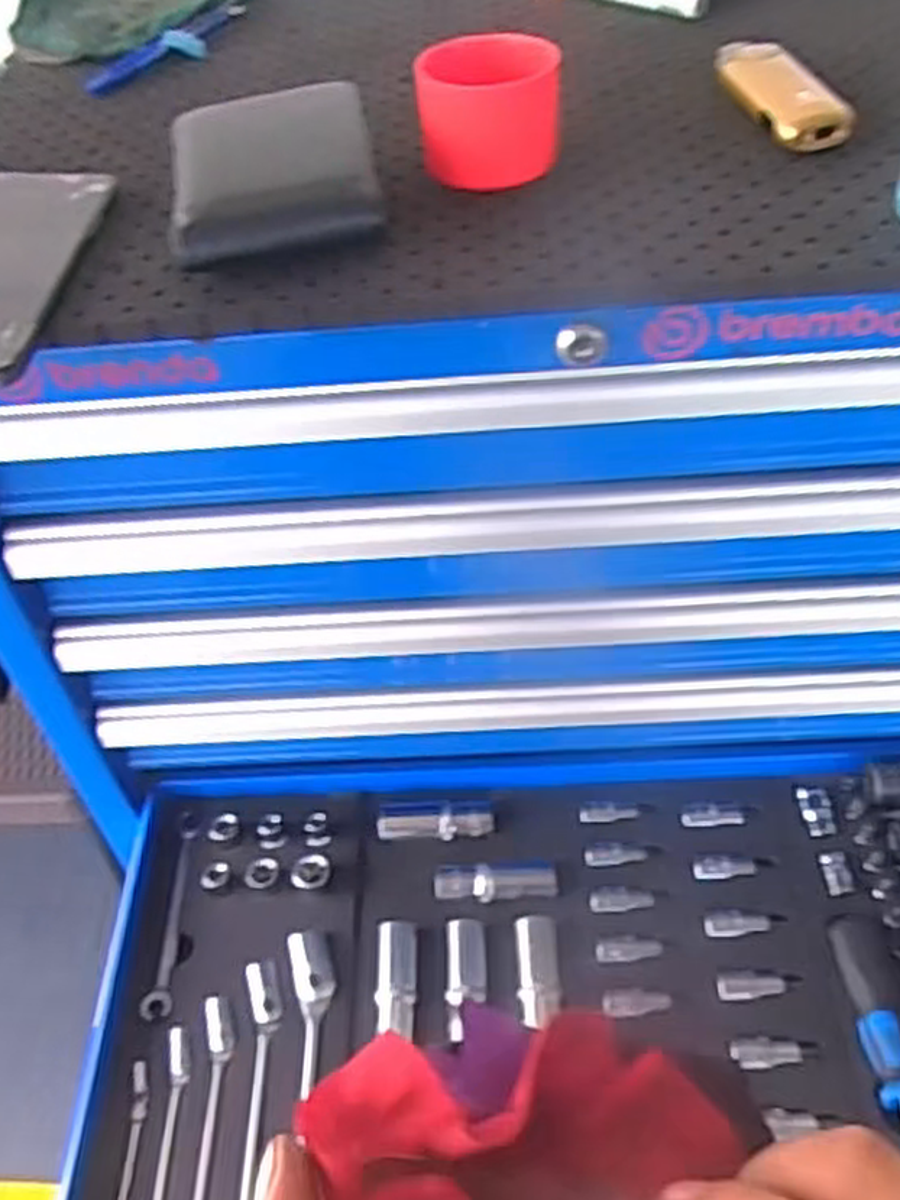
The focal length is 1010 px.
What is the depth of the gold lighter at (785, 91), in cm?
50.8
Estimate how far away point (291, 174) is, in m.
0.440
